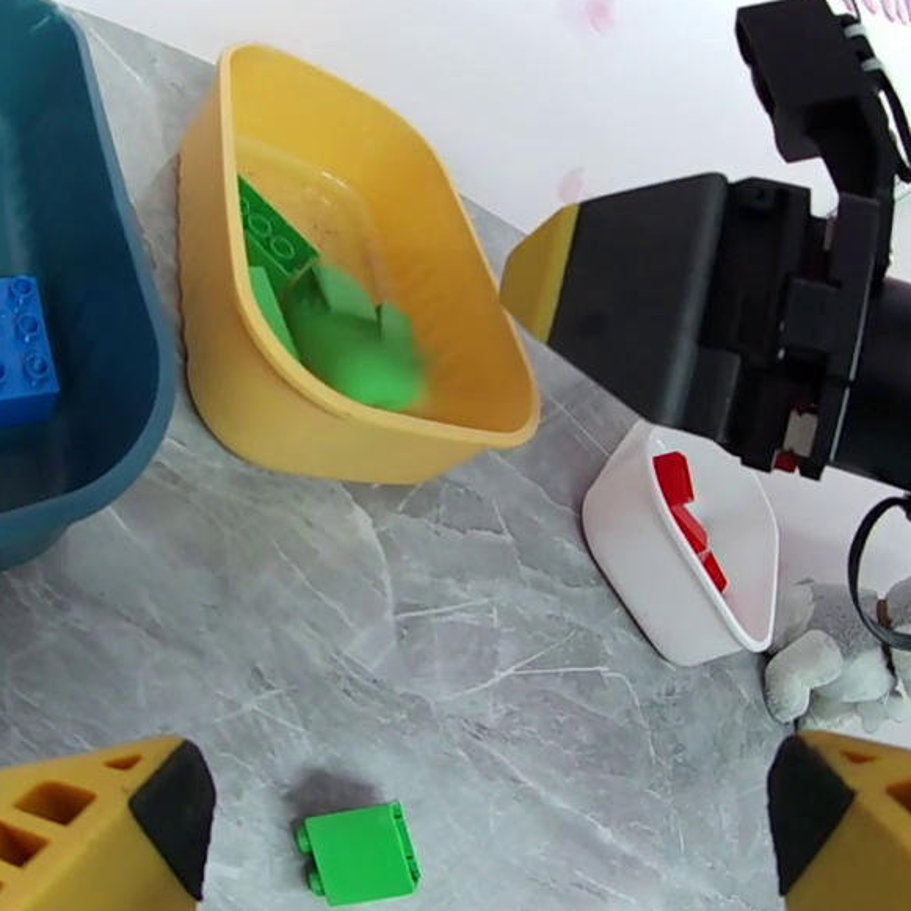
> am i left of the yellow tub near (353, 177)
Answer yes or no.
No
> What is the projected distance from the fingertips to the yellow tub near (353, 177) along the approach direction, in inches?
Around 14.5 in
